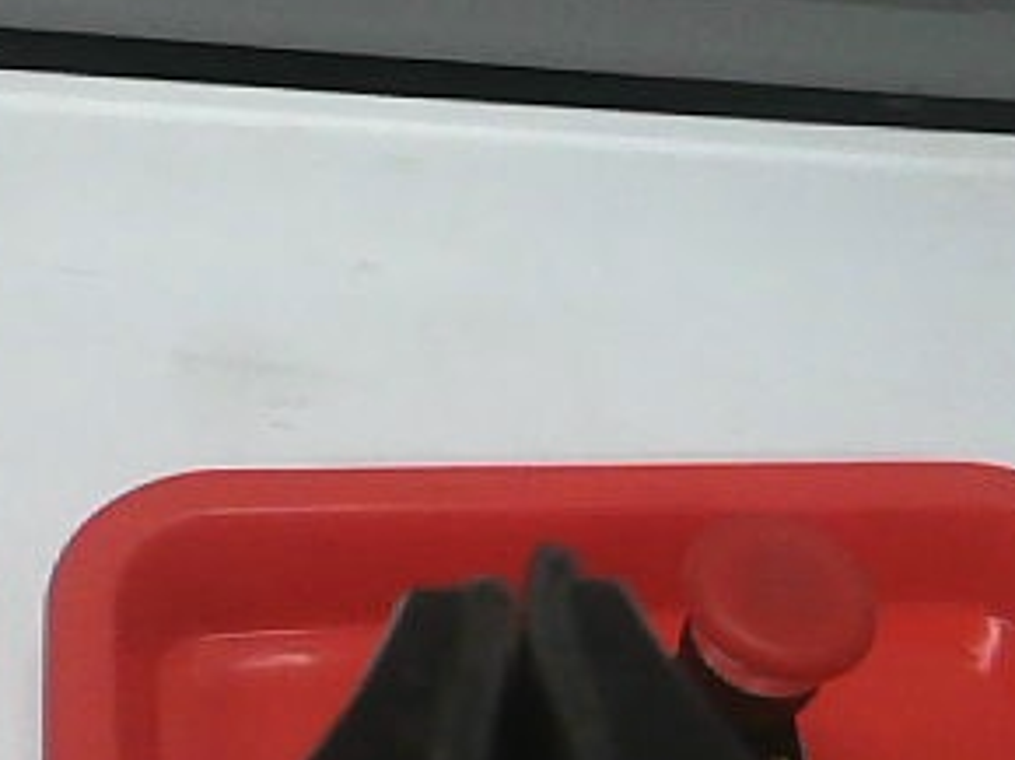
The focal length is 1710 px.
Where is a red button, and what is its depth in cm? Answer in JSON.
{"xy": [775, 590], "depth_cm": 33.4}
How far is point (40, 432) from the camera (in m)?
0.431
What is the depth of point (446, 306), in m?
0.496
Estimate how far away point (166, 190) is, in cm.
51.0
